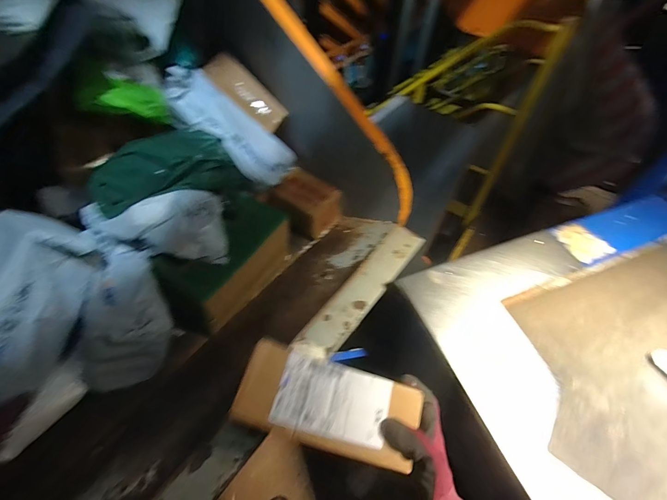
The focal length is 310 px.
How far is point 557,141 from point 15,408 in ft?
7.188

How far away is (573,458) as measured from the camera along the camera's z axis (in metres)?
0.470

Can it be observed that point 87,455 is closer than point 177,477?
No

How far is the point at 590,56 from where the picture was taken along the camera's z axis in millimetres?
1441

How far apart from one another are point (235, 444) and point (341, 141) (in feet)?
2.395

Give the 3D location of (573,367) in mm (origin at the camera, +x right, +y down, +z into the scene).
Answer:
(426, 209, 556)

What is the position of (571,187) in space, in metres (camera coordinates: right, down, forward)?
(1.356, -0.358, 1.791)

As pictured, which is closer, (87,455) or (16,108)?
(16,108)

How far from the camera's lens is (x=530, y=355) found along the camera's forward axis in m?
0.536

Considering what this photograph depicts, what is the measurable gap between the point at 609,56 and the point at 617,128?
1.179 ft

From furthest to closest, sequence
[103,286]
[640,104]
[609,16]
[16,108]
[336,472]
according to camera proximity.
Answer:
[640,104], [609,16], [336,472], [103,286], [16,108]

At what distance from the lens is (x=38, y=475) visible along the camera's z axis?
497mm

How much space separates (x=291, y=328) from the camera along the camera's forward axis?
0.595m

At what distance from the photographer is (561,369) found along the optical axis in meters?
0.551

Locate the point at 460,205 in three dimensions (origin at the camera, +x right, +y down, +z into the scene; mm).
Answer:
(706, -250, 1741)

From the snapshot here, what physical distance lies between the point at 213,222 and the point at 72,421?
1.382 ft

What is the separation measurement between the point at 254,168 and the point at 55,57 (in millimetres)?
342

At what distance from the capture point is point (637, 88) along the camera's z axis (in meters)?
1.488

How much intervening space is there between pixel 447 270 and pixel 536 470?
0.333m

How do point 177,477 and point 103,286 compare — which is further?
point 103,286

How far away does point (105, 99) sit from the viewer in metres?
0.498

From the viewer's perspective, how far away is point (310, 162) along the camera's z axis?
2.838ft

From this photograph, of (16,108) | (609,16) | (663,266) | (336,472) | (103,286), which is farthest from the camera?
(609,16)
